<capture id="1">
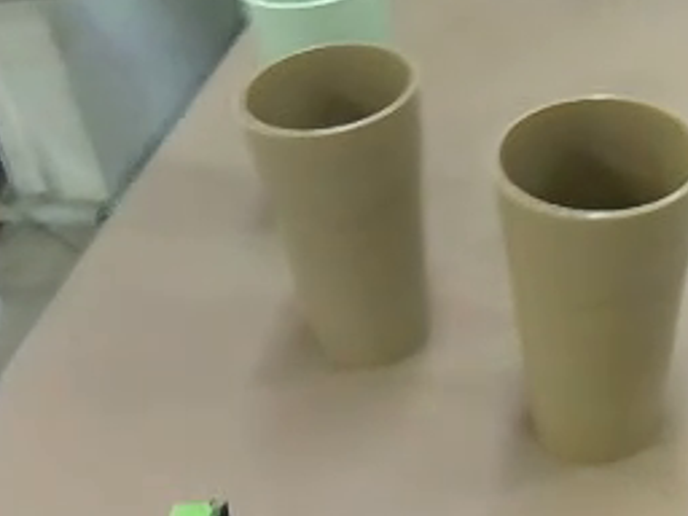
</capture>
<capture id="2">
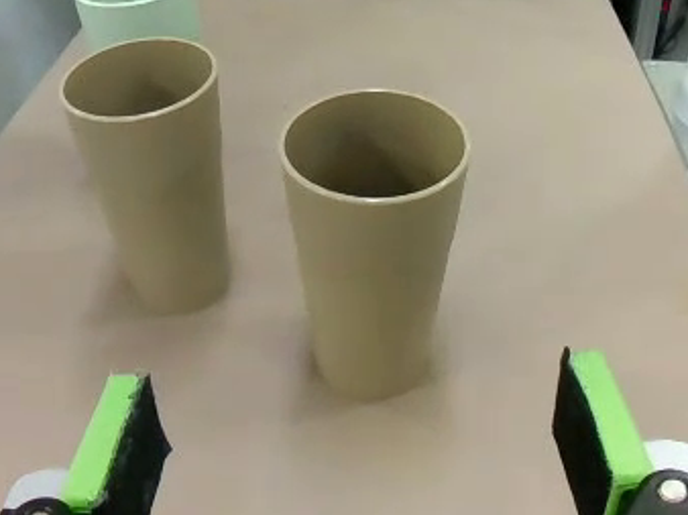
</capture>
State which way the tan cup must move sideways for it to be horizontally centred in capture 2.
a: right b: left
a
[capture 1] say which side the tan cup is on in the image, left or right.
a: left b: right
b
